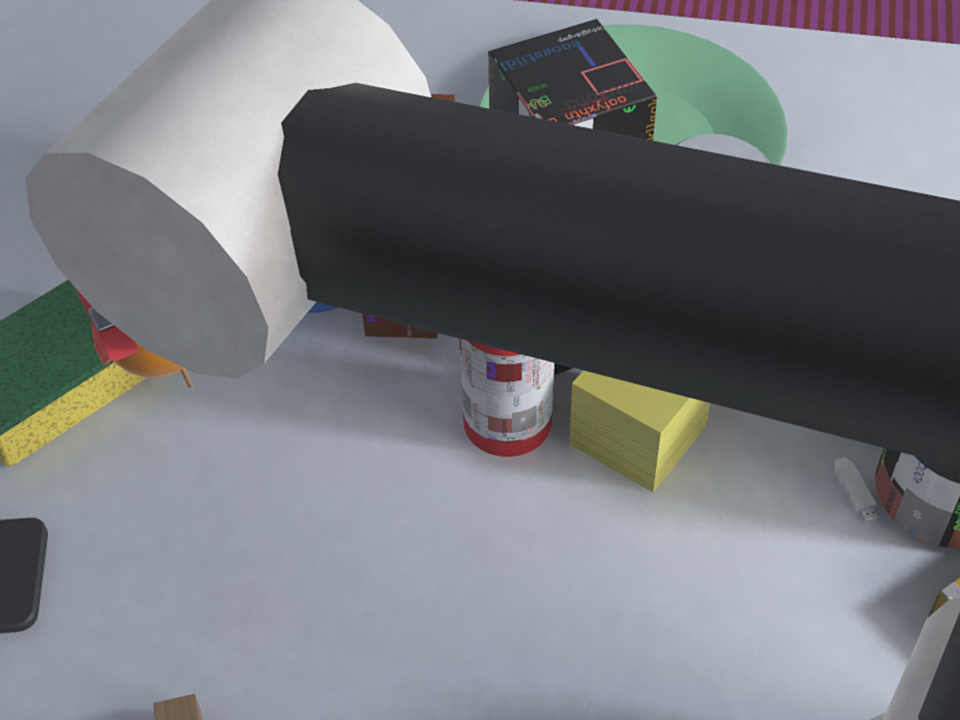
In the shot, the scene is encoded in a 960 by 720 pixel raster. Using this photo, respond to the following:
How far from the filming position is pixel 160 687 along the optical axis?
0.785 meters

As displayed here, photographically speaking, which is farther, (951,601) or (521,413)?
(521,413)

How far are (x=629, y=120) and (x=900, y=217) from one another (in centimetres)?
34.4

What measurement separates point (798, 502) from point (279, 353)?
32.9 centimetres

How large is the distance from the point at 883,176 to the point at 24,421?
1.917ft

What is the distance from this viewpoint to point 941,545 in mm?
822

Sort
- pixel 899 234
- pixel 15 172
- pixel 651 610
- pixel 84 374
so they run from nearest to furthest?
pixel 899 234 < pixel 651 610 < pixel 84 374 < pixel 15 172

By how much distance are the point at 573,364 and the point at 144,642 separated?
40.8 cm

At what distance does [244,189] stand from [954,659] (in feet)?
1.037

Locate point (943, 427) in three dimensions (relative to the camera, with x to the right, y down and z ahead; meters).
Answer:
(0.135, 0.020, 0.431)

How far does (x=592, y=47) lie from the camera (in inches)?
31.02

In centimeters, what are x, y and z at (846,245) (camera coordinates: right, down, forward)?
(10.7, -3.4, 43.4)

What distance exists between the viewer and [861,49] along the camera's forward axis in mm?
1098

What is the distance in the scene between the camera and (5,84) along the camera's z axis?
1.091 m

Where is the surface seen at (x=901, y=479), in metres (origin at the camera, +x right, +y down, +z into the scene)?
(0.230, 0.065, 0.809)

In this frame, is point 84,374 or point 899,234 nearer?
point 899,234

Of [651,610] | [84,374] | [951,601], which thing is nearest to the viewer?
[951,601]

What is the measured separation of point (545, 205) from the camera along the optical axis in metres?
0.466

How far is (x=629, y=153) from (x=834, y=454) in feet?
1.467

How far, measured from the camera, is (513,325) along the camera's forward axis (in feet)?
1.576

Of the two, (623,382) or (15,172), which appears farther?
(15,172)

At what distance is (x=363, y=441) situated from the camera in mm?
883

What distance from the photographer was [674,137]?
40.80 inches
